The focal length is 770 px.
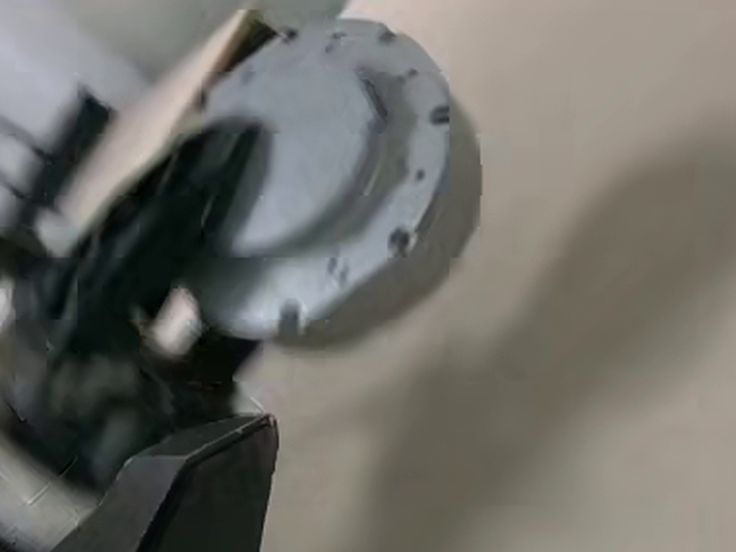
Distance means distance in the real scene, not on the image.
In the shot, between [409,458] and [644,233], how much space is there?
0.115 metres

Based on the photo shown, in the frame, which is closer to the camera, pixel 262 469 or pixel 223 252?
pixel 262 469

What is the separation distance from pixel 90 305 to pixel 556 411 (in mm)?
132

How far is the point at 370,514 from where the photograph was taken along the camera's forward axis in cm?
28.0

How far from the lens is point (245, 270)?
193 millimetres

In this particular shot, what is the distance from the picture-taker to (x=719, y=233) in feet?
0.674

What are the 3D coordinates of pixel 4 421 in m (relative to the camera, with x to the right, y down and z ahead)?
(-0.093, 0.038, 0.203)

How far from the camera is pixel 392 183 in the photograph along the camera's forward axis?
0.581 ft

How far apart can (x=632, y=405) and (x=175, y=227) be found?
128 millimetres

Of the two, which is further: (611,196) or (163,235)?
(611,196)

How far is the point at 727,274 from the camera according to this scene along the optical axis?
19.7cm

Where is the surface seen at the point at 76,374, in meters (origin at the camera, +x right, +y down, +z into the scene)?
(-0.074, 0.026, 0.201)

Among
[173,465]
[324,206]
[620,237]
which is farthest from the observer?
[620,237]

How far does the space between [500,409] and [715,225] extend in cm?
8.7

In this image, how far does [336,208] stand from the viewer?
17.6cm

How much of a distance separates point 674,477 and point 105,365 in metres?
0.146

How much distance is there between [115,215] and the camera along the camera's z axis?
204 mm

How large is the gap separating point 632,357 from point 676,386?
0.019 m

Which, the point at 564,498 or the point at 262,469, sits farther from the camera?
the point at 564,498

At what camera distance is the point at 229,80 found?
0.742ft

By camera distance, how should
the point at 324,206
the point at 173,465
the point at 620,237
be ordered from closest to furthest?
the point at 173,465, the point at 324,206, the point at 620,237

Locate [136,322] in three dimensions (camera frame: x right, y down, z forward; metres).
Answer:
(-0.059, 0.013, 0.204)

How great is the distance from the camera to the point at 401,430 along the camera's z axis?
28.9 cm
